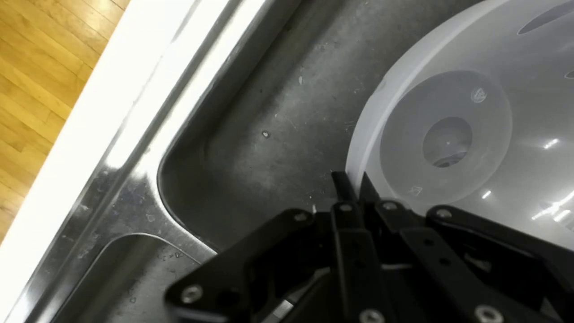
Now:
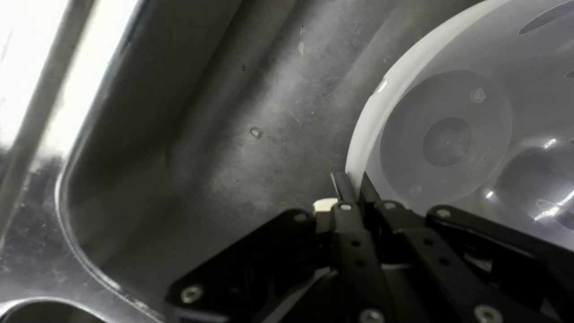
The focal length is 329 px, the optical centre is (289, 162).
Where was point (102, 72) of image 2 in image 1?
[196, 102]
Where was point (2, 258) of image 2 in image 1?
[114, 206]
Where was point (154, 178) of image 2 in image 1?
[197, 162]
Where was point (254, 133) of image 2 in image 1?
[265, 134]
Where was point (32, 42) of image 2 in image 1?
[162, 85]
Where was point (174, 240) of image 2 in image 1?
[210, 204]
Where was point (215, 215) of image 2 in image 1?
[234, 190]
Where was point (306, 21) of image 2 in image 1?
[305, 63]
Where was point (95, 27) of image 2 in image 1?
[196, 78]
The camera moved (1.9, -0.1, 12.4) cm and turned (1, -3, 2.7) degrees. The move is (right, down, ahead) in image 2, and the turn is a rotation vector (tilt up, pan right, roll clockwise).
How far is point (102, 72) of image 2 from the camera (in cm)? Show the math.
Same point in image 1: (196, 102)
Lens distortion: small
Corrected for the turn = (196, 102) rotated by (-1, 3, -2.7) degrees = (212, 113)
Disparity in x = 212 - 102 = 110 px
Pixels from centre = 212 - 289 = -77 px
Depth = (focal length * move right - pixels from centre * move ahead) / disparity = (329 * 1.9 - (-77) * 12.4) / 110 = (625.1 - (-954.8)) / 110 = 1579.9 / 110 = 14.4 cm
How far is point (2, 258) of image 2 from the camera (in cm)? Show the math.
Same point in image 1: (114, 206)
Lens distortion: small
Corrected for the turn = (114, 206) rotated by (-1, 3, -2.7) degrees = (137, 218)
Disparity in x = 137 - 2 = 135 px
Pixels from centre = 137 - 289 = -152 px
Depth = (focal length * move right - pixels from centre * move ahead) / disparity = (329 * 1.9 - (-152) * 12.4) / 135 = (625.1 - (-1884.8)) / 135 = 2509.9 / 135 = 18.6 cm
